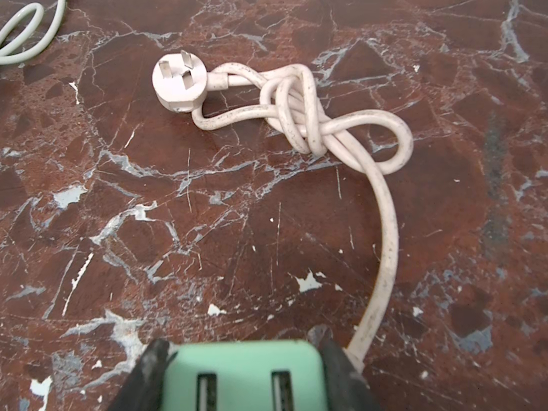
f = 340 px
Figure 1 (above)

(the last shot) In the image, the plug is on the left.
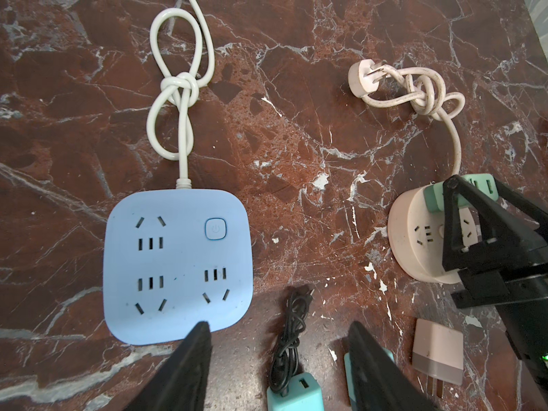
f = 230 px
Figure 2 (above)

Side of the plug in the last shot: right.
